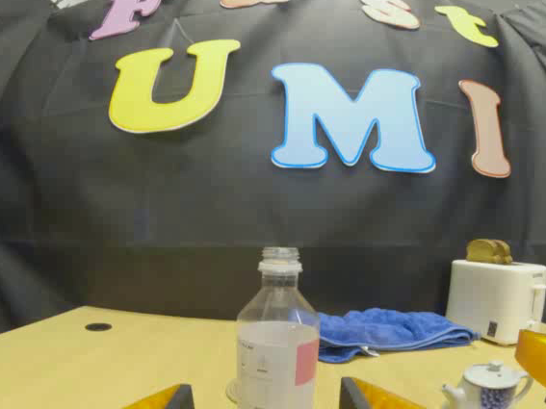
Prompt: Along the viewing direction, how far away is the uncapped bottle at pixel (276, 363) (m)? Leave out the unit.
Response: 0.171

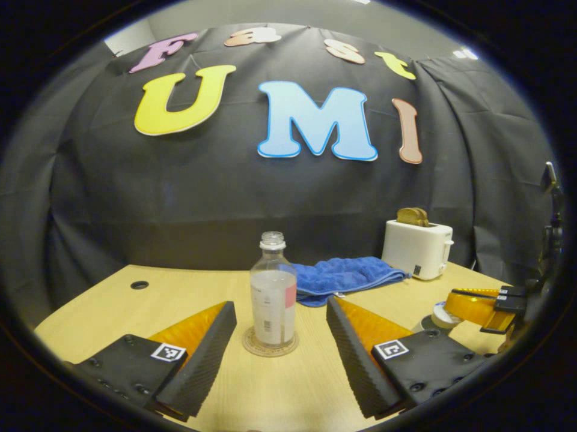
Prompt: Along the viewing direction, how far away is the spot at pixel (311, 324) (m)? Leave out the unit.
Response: 0.315

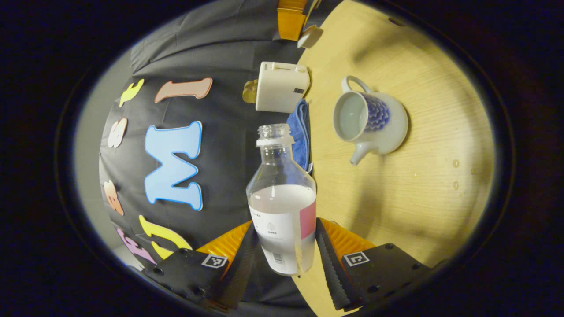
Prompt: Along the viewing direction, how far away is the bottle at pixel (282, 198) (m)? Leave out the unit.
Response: 0.090

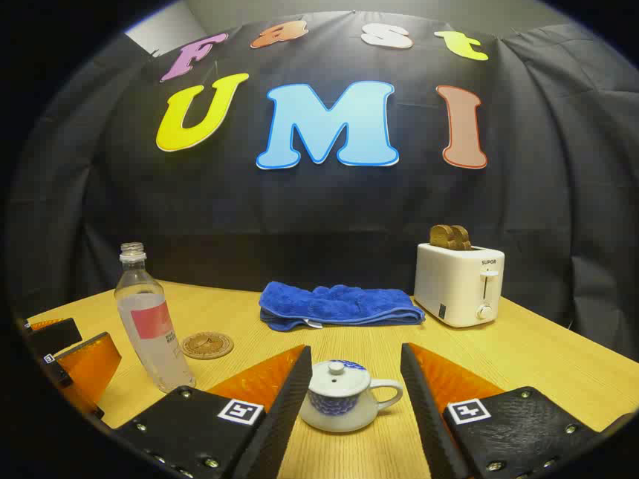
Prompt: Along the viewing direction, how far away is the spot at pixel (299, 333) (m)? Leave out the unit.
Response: 0.392

